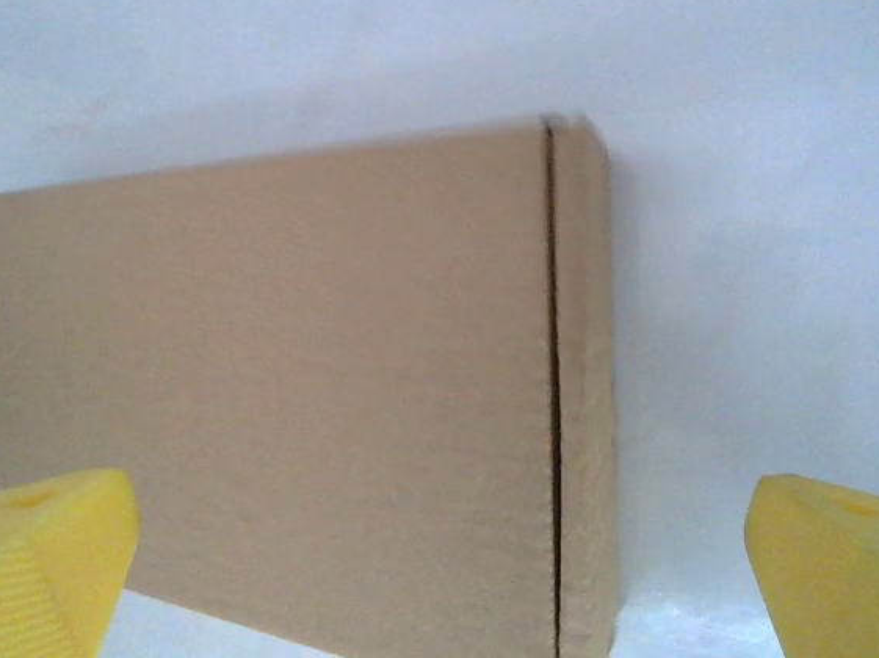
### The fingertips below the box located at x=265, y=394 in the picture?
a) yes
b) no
a

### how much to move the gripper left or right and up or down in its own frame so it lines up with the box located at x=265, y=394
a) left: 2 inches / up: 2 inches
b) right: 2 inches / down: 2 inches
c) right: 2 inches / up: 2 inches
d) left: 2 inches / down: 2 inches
d

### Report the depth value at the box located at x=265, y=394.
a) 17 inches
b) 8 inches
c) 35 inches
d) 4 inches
b

